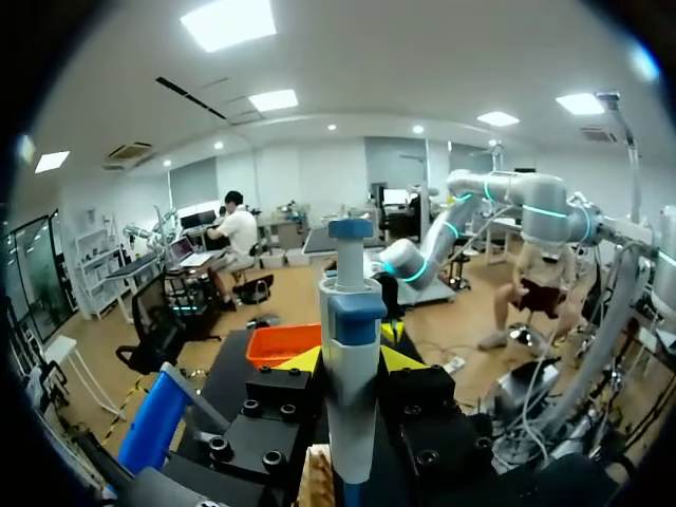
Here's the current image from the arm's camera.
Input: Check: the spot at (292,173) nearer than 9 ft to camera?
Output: No.
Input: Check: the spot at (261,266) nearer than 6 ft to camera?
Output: No.
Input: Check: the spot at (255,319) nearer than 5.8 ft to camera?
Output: No.
